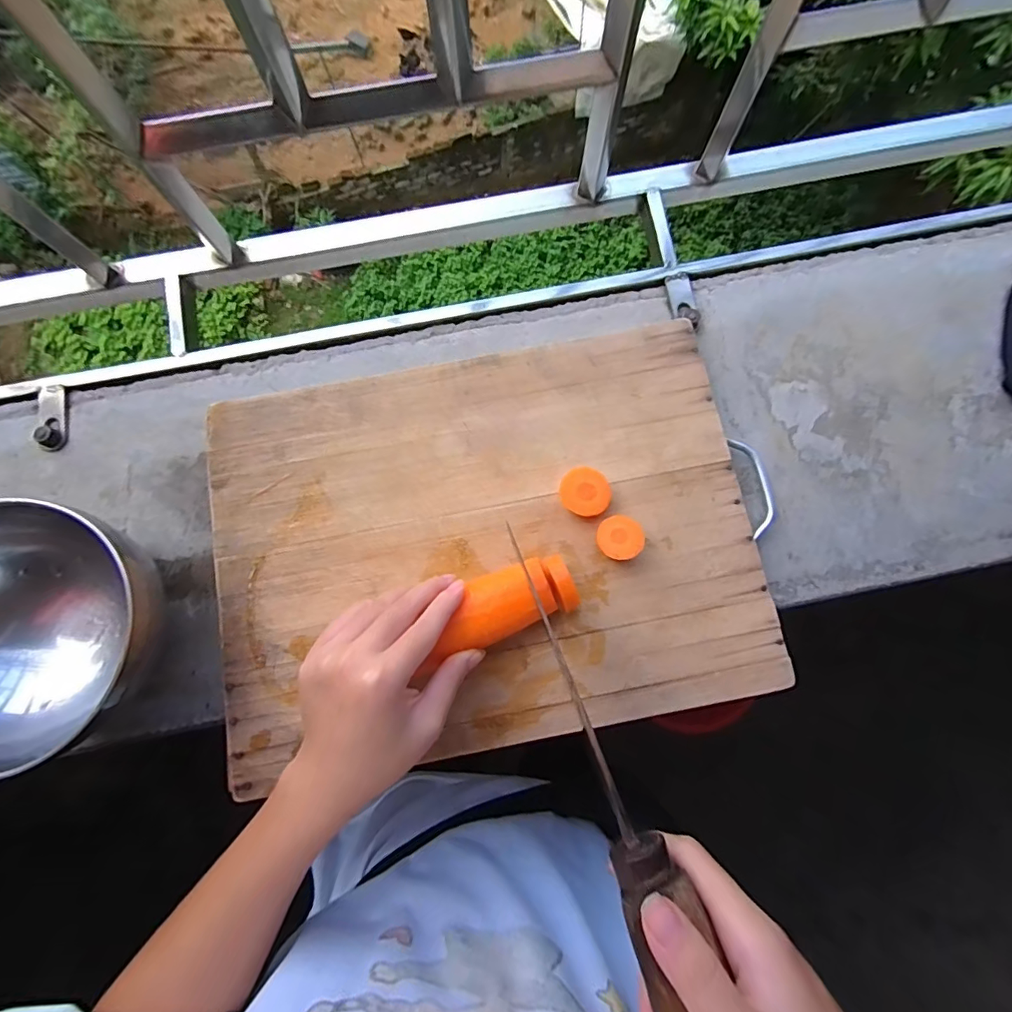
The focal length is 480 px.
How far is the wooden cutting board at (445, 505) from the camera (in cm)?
33.9
